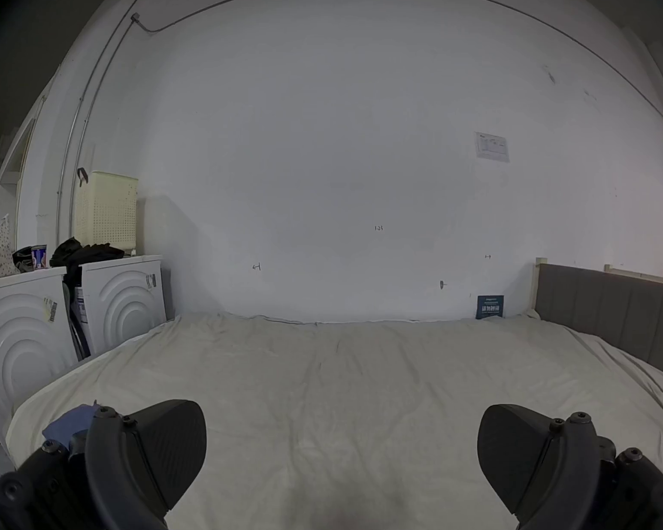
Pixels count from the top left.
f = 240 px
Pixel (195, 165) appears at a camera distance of 1281mm.
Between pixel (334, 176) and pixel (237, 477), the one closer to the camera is pixel (237, 477).
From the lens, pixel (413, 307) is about 1204mm away.
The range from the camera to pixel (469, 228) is 1153mm.
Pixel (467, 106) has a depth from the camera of 1091mm.
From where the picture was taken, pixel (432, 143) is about 1139mm away.
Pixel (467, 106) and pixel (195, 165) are 1646mm apart.
